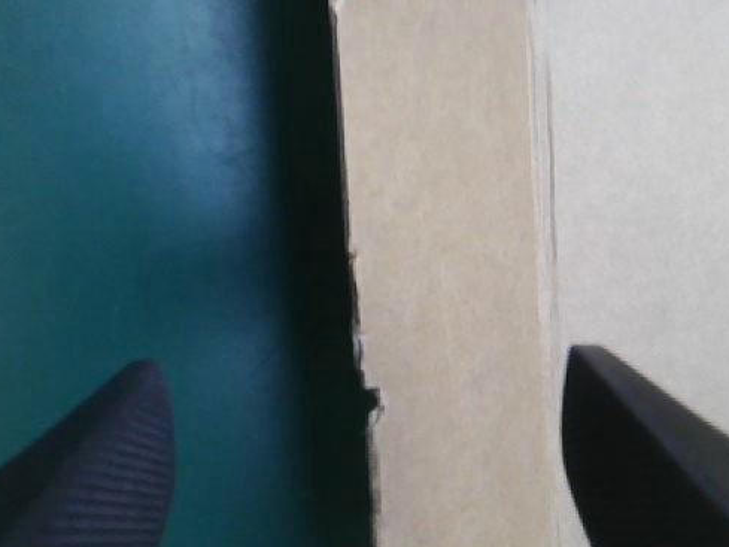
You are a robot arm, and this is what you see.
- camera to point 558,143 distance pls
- 236 mm.
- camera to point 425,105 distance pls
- 176 mm.
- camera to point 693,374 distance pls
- 267 mm.
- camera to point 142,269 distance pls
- 207 mm.
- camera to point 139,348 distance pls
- 211 mm.
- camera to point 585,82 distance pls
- 234 mm.
